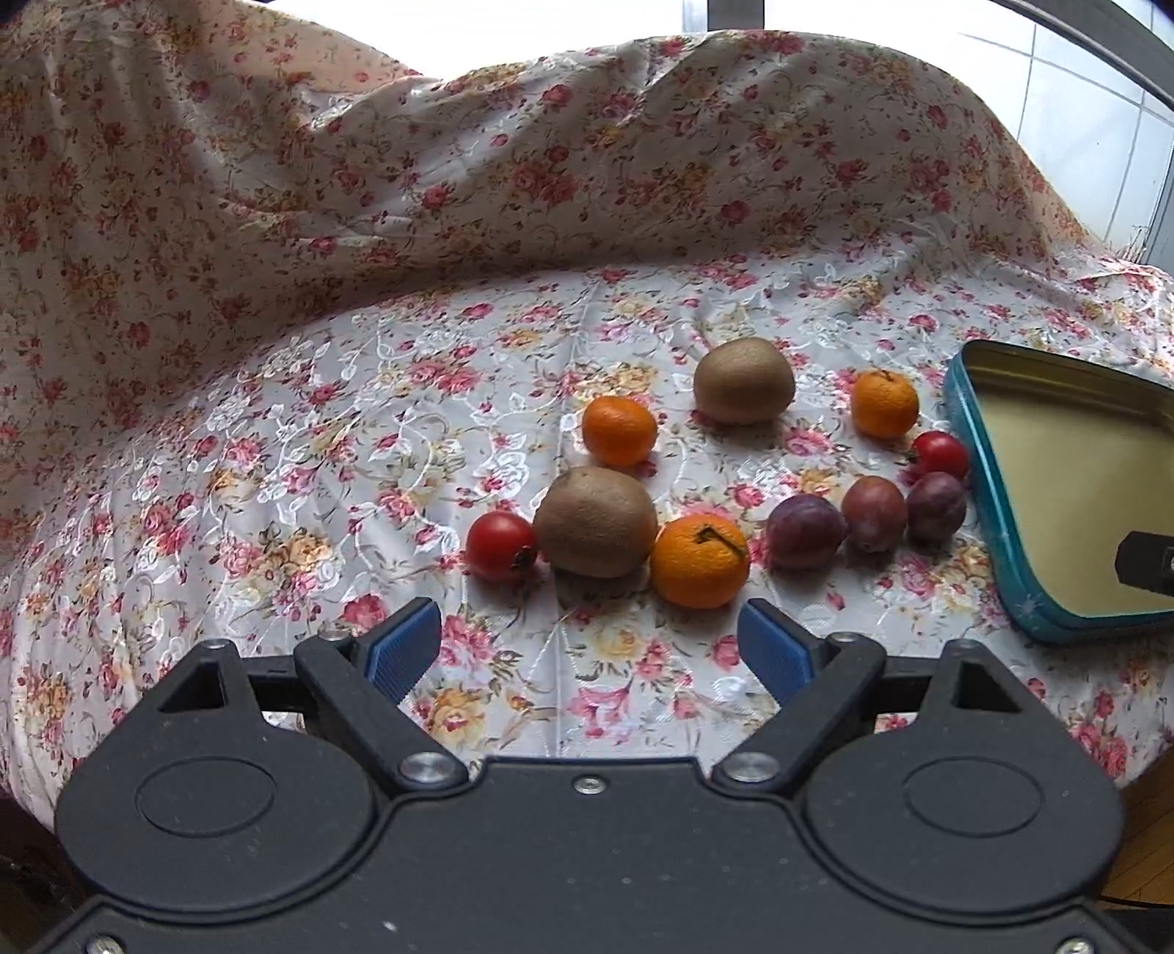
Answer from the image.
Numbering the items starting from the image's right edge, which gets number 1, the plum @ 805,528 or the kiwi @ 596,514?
the plum
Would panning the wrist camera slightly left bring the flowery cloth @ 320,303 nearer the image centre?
yes
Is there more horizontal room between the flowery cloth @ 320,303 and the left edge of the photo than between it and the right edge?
no
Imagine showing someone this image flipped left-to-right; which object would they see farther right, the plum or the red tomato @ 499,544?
the red tomato
